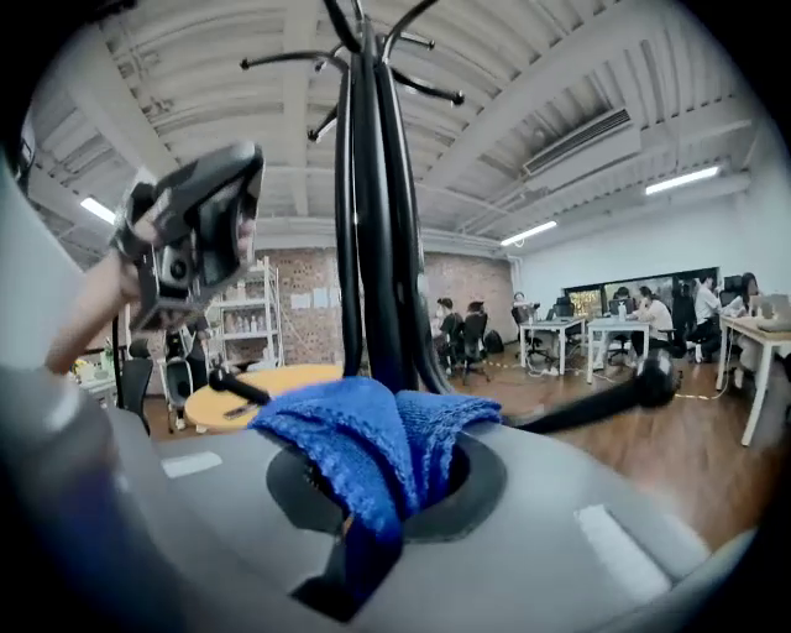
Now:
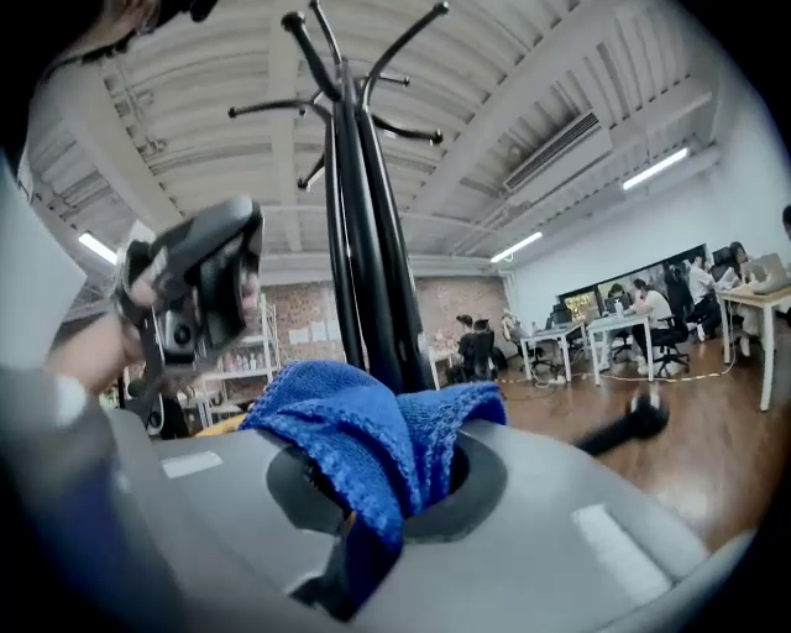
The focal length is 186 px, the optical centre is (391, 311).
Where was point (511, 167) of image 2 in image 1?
[533, 150]
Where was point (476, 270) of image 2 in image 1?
[485, 251]
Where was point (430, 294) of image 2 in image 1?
[435, 270]
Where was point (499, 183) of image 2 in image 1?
[519, 165]
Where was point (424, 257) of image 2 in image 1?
[433, 232]
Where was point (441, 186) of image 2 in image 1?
[459, 159]
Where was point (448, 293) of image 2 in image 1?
[452, 271]
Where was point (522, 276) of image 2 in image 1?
[530, 264]
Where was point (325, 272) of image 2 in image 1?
[330, 238]
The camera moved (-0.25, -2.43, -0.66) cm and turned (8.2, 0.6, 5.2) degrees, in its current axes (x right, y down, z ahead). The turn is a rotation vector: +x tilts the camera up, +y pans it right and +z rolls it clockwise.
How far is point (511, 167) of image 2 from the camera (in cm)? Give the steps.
In image 1: (533, 150)
Lens distortion: too large to triangulate
Estimated depth ≈ 199.9 cm
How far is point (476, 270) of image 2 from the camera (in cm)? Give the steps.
In image 1: (485, 251)
Lens distortion: small
With the camera's turn undone = (485, 251) rotated by (-8.2, -0.6, -5.2) degrees = (475, 272)
Parallax in y = 272 − 270 = 2 px, too small to triangulate
Estimated depth ≈ 490.7 cm
